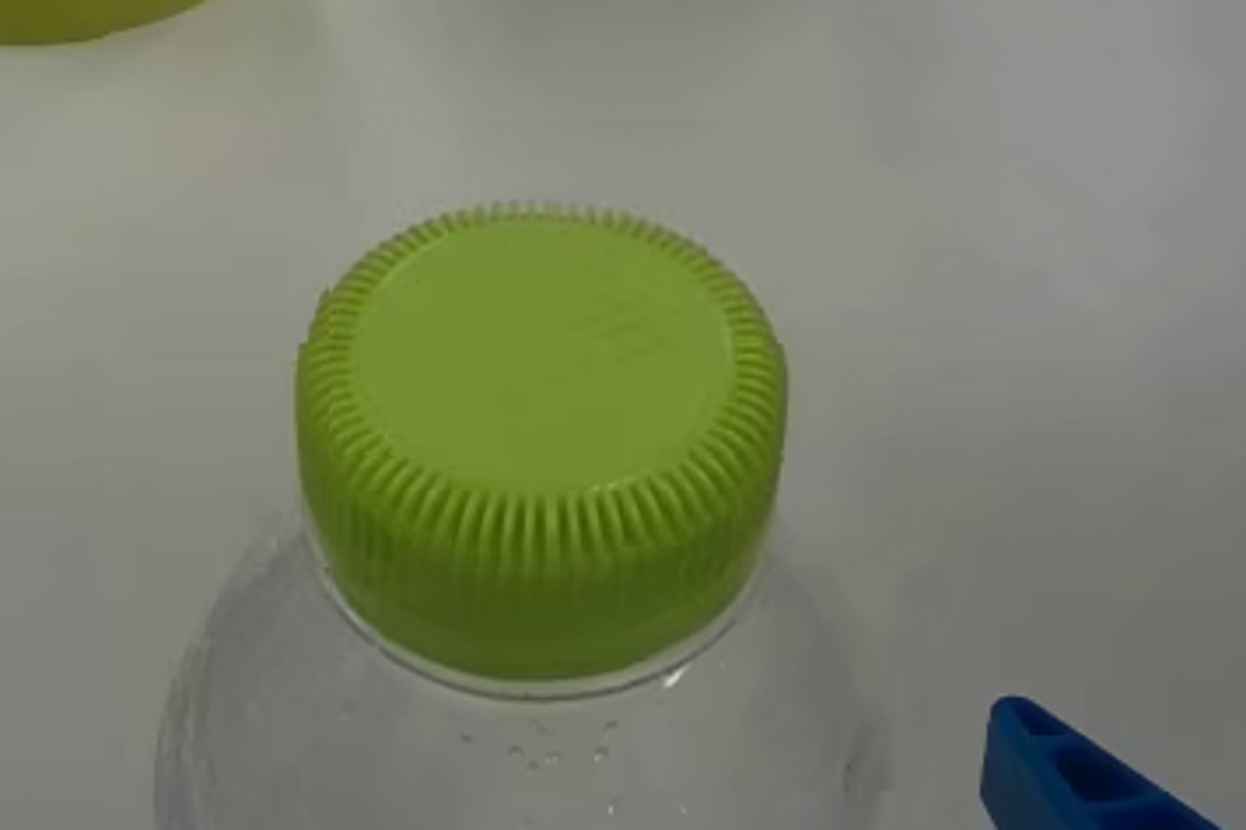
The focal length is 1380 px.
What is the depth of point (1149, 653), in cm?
30.4
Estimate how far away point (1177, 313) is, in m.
0.380
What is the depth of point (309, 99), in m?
0.448
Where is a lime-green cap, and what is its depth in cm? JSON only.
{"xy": [470, 439], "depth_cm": 8.0}
